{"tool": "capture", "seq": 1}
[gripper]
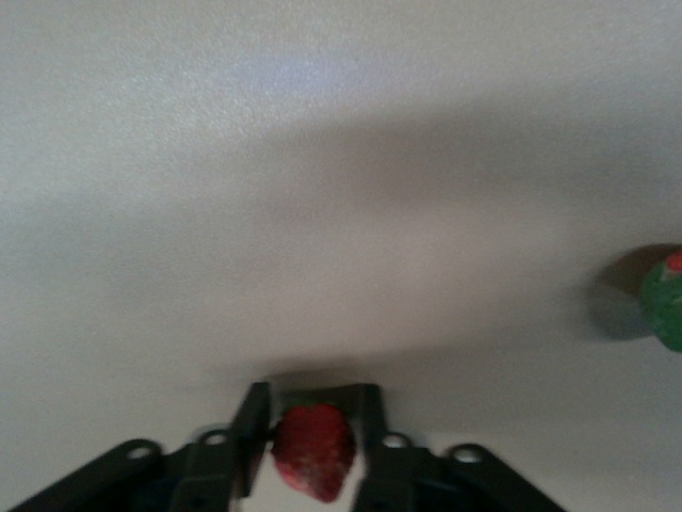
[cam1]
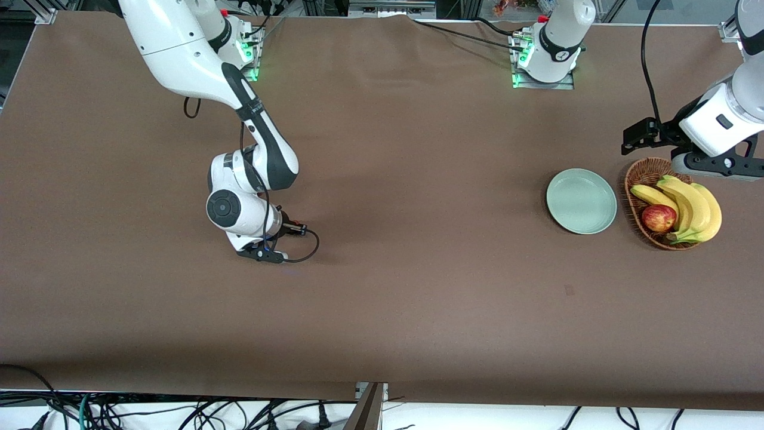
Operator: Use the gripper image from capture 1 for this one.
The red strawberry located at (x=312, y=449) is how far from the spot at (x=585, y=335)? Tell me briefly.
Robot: I'd say 9.9 centimetres.
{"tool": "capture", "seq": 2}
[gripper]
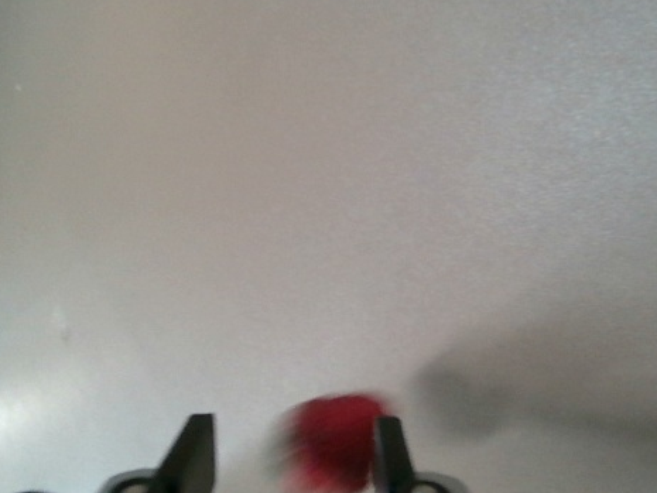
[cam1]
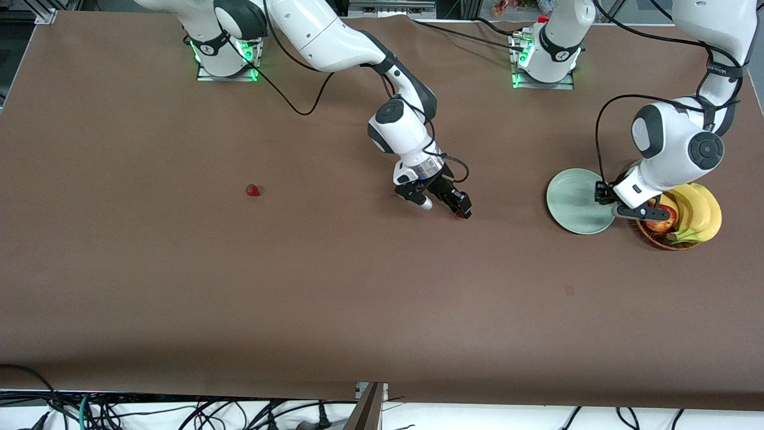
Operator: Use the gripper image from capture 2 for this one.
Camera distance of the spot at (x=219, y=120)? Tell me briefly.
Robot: Maybe 25.8 centimetres.
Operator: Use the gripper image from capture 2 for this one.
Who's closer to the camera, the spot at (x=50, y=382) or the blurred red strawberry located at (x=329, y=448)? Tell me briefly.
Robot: The blurred red strawberry located at (x=329, y=448), it seems.
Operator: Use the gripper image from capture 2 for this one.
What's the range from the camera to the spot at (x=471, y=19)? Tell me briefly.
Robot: About 16.7 centimetres from the camera.
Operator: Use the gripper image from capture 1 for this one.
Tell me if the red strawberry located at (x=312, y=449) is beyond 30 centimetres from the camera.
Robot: no
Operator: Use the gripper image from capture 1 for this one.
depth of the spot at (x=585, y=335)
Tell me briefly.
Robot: Its depth is about 13.9 centimetres.
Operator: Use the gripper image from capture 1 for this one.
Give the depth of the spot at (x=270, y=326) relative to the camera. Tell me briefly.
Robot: It's 14.9 centimetres away.
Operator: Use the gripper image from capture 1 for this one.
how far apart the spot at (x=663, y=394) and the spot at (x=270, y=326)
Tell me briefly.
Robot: About 14.0 centimetres apart.
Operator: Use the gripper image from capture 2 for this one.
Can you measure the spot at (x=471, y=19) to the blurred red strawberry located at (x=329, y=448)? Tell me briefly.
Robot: Roughly 13.5 centimetres in a straight line.
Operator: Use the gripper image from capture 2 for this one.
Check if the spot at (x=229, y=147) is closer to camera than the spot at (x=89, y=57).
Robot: yes
